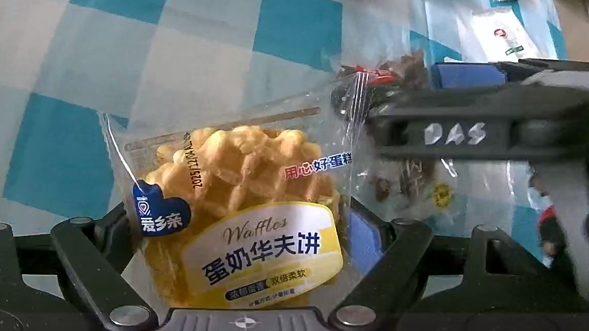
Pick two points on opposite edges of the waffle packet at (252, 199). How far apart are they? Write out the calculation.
True span ~ 7.8 cm
Endpoints: (129, 218), (350, 184)
Span in the image = sqrt((350 - 129)**2 + (218 - 184)**2) = 224 px
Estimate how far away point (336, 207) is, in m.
0.13
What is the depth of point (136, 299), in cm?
6.6
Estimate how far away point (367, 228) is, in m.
0.11
